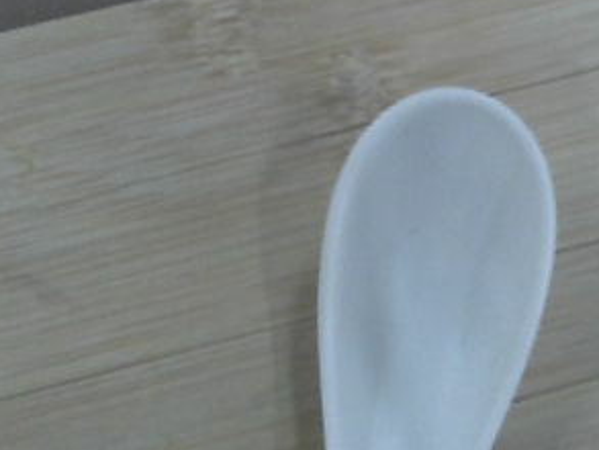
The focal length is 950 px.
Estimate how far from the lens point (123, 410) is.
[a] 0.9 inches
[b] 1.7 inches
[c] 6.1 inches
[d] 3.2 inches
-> c
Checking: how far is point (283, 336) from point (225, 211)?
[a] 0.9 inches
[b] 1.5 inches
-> a
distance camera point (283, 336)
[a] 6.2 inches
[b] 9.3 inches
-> a
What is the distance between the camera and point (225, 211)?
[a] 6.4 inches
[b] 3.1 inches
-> a
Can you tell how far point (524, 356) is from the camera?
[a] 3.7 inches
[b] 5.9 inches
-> b
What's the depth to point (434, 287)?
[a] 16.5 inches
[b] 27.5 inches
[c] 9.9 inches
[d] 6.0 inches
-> d
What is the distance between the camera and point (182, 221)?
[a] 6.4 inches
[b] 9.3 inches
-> a
